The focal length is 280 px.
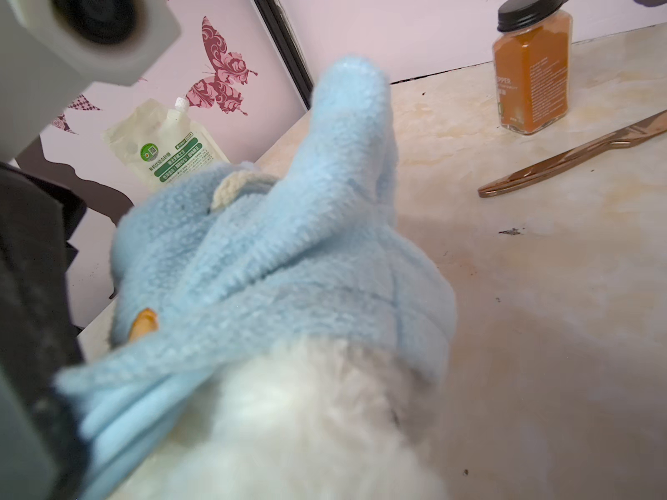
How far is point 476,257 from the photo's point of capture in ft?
0.760

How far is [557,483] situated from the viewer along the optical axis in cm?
14.3

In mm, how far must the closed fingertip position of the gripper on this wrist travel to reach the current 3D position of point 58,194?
127

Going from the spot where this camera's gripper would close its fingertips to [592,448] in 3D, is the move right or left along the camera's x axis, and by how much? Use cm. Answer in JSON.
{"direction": "right", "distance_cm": 12.8}

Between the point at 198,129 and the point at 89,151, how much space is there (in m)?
0.222

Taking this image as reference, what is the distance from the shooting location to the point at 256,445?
1.99 inches

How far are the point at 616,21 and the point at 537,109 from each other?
21.3 cm

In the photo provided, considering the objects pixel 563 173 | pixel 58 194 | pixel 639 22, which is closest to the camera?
pixel 58 194

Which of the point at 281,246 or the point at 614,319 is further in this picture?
the point at 614,319

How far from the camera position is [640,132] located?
0.773 ft

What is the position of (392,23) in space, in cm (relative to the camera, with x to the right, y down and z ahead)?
(10.6, -38.8, 50.6)

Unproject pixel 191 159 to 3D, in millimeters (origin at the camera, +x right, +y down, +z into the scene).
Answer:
(-247, -148, 460)

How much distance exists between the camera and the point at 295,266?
0.203 ft

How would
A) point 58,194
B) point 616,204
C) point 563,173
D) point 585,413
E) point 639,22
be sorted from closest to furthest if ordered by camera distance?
1. point 58,194
2. point 585,413
3. point 616,204
4. point 563,173
5. point 639,22

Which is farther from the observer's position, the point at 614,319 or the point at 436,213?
the point at 436,213

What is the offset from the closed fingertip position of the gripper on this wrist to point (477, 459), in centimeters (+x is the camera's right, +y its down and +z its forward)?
(8.4, 5.5, 6.2)

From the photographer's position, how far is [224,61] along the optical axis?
1.947ft

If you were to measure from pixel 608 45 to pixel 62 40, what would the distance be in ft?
1.581

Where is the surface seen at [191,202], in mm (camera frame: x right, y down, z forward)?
(-41, -13, 77)

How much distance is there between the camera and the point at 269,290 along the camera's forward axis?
0.189ft

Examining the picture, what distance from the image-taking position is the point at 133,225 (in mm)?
79

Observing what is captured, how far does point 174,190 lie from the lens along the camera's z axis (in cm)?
7.9

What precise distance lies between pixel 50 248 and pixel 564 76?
0.369 m

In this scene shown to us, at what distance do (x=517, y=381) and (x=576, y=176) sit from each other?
0.167 meters

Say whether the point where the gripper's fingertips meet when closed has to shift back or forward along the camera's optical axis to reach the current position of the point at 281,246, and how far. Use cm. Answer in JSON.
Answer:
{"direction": "back", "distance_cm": 3.5}

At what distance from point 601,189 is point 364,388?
0.858ft

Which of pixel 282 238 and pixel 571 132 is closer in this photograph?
pixel 282 238
